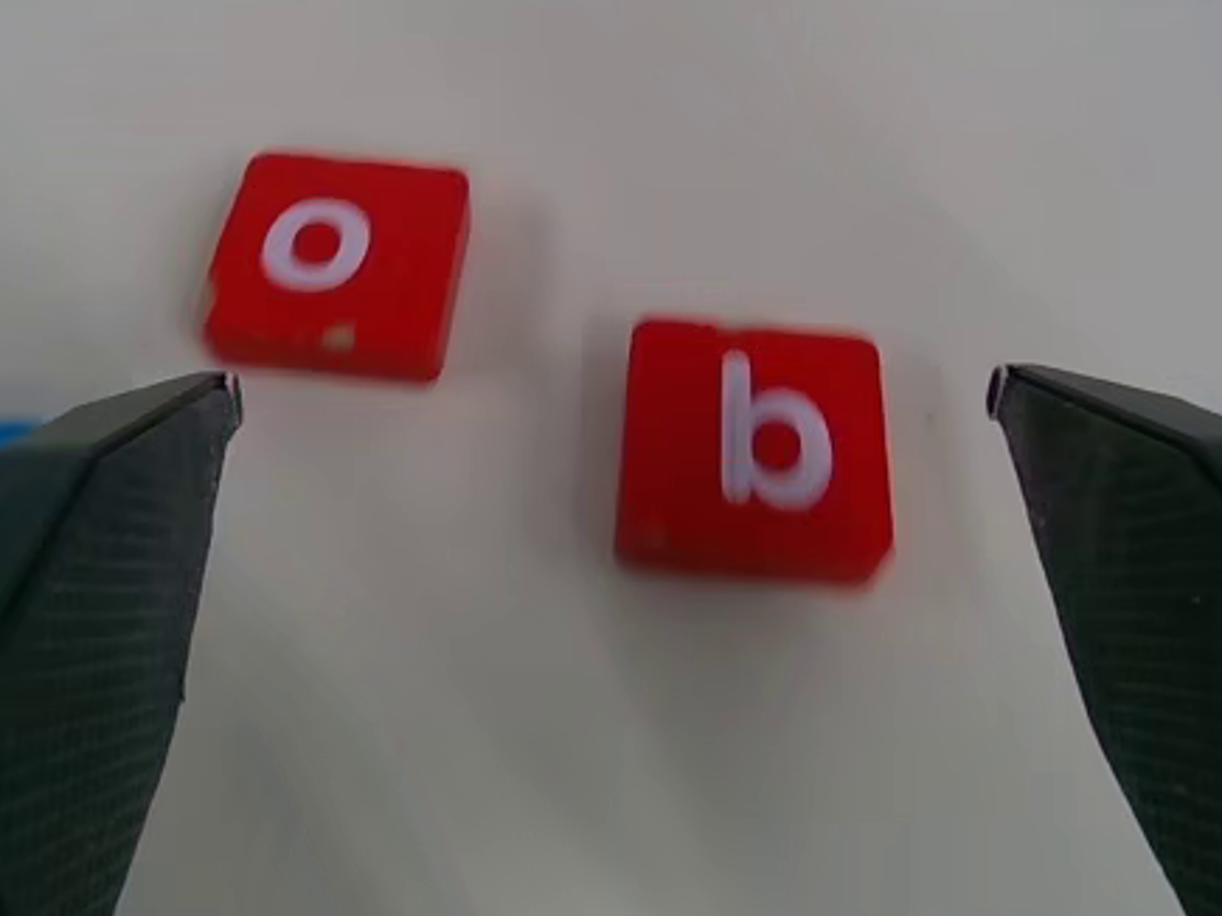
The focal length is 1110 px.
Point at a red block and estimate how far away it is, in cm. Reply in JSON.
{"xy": [754, 462], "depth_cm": 13.3}
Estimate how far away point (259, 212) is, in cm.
15.2
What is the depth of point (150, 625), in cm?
8.1
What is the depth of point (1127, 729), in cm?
8.1
